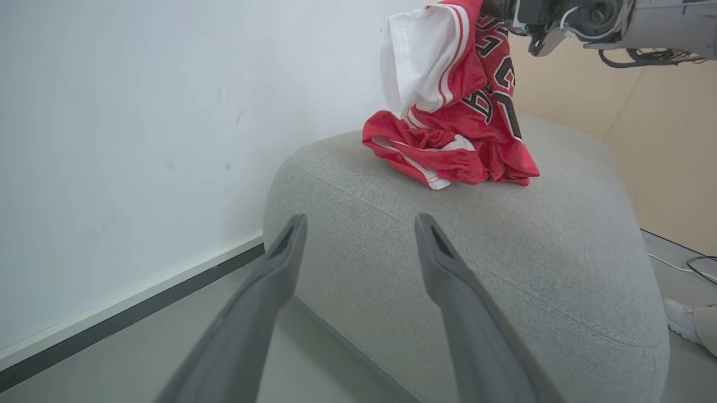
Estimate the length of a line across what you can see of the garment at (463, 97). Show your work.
Actual span ≈ 17.8 cm
Edges: (371, 117), (514, 87)
Span in the image = √((514 − 371)² + (117 − 87)²) = 146 px
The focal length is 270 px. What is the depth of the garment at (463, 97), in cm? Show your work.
Depth = focal length × actual span / span in the image = 270 × 17.8 / 146 = 32.9 cm
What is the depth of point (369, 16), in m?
0.602
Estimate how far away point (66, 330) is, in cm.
38.0
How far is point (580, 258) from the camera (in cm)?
29.0
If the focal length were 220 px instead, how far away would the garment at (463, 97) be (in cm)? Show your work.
Depth = focal length × actual span / span in the image = 220 × 17.8 / 146 = 26.8 cm
